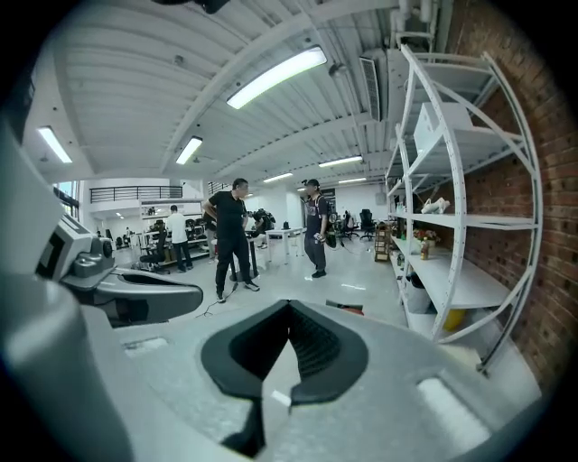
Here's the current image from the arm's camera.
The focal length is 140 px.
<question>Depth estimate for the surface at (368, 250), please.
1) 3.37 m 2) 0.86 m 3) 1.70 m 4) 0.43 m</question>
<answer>1</answer>
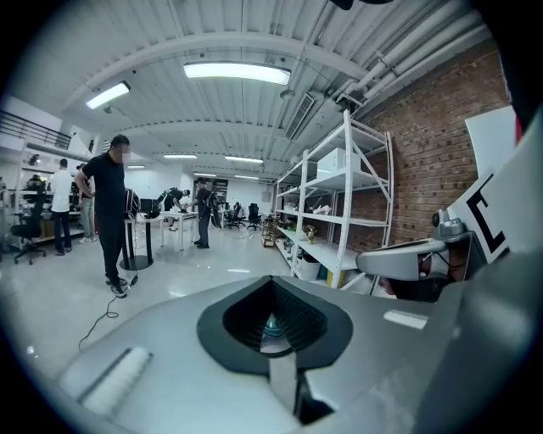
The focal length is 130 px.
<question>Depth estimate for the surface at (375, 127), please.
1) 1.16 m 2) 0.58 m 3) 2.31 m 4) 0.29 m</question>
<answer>1</answer>
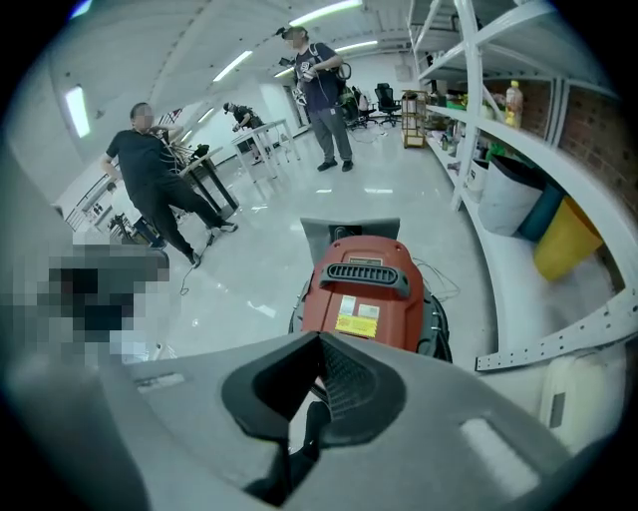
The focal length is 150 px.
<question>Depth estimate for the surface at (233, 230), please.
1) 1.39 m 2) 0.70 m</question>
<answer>1</answer>
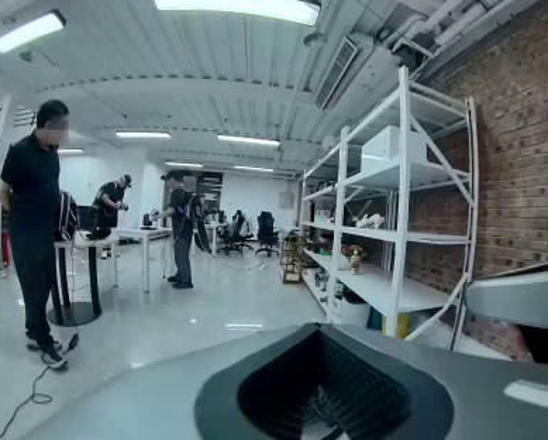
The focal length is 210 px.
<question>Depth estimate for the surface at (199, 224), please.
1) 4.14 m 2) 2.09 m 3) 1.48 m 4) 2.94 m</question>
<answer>4</answer>
